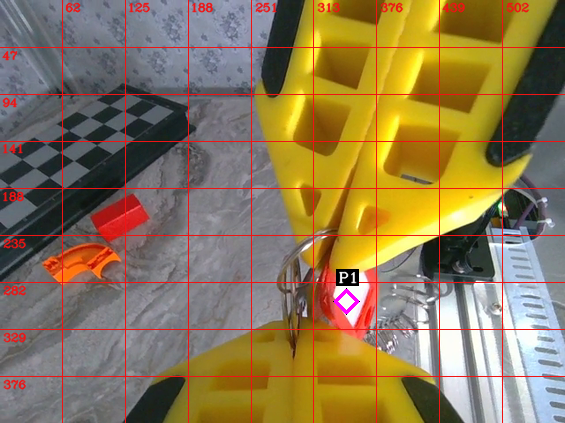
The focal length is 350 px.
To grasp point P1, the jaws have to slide right.
